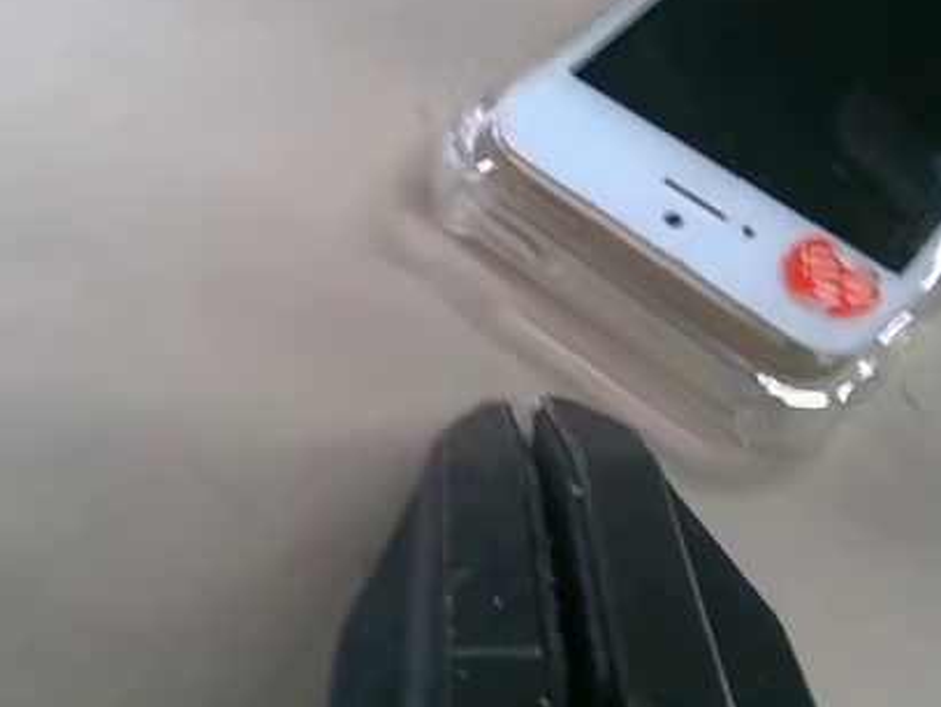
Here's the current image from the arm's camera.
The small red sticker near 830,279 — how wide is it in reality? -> Around 1.1 cm
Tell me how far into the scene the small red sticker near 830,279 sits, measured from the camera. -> Around 10.4 cm
